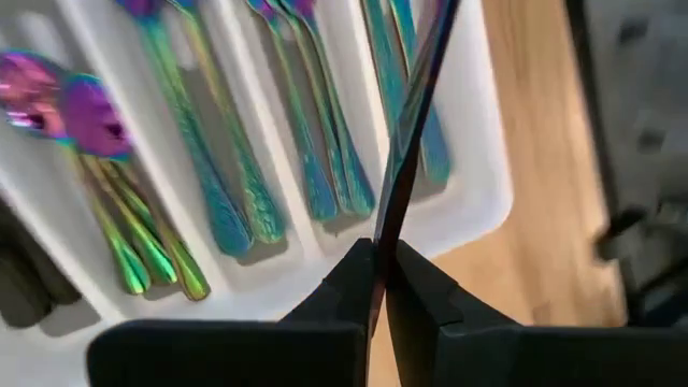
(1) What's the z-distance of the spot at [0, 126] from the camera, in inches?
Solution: The camera is 6.9 in from the spot at [0, 126].
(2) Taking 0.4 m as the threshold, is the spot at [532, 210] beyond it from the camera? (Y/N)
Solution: N
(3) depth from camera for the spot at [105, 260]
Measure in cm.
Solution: The spot at [105, 260] sits about 20.3 cm away.
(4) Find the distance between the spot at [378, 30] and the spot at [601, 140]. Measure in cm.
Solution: Looks like 20.2 cm.
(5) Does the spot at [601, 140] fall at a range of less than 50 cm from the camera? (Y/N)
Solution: Y
